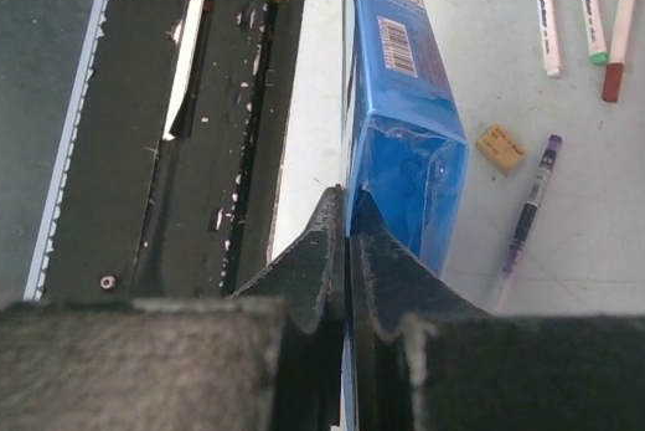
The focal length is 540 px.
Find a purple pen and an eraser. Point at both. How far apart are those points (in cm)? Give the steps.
Purple pen: at (530, 203), depth ≈ 39.6 cm
Eraser: at (500, 148), depth ≈ 39.7 cm
Difference across the image ≈ 4.6 cm
Depth difference = 39.7 - 39.6 = 0.1 cm
Straight-line distance = √(difference across the image² + depth difference²) = √(4.6² + 0.1²) = 4.6 cm
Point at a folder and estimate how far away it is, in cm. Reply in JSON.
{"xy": [395, 78], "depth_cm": 10.0}
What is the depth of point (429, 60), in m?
0.110
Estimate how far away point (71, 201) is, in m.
0.366
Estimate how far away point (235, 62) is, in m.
0.402
